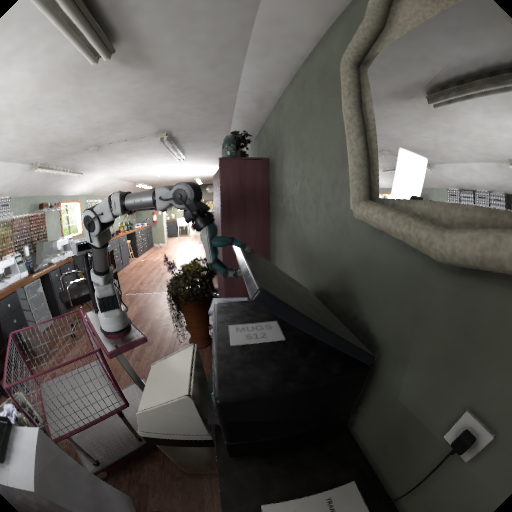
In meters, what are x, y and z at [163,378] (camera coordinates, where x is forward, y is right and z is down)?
(0.639, -0.344, 0.455)

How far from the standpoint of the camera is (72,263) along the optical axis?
8.462 feet

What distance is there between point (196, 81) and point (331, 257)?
121.4 centimetres

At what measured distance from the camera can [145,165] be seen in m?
3.040

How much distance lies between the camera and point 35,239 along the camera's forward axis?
2054 mm

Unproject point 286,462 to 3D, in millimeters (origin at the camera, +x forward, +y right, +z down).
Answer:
(401, 90, 606)

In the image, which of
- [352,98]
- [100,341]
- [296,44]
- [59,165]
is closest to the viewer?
[352,98]

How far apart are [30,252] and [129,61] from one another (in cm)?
333.3

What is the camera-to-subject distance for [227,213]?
4.522ft

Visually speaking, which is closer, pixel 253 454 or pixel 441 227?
pixel 441 227

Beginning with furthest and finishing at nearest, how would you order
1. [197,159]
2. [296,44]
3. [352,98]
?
1. [197,159]
2. [296,44]
3. [352,98]

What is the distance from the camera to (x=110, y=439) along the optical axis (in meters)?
0.722

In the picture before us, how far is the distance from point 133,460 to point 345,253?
1.679 meters

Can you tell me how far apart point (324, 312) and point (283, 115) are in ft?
3.466

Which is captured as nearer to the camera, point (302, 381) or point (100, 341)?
point (302, 381)

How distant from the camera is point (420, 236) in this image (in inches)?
10.37

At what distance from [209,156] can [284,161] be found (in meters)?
2.336

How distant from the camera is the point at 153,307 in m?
2.828

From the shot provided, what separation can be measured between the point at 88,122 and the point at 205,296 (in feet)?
6.187

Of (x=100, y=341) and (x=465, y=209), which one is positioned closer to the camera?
(x=465, y=209)

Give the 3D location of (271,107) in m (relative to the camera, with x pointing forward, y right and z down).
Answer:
(1.172, 0.104, -0.999)

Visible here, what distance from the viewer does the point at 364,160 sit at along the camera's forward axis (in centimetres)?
40.8

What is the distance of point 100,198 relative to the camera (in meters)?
4.320
